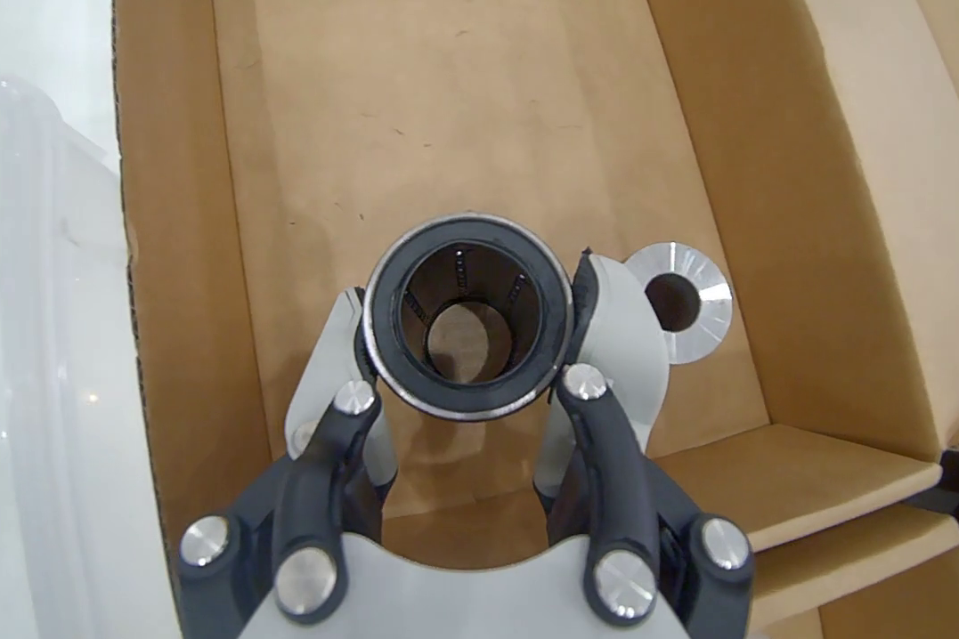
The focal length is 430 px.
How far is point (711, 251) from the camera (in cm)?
18.3
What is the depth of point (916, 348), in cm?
11.5
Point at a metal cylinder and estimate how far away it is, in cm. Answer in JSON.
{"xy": [466, 320], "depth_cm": 17.3}
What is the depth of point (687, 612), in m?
0.06
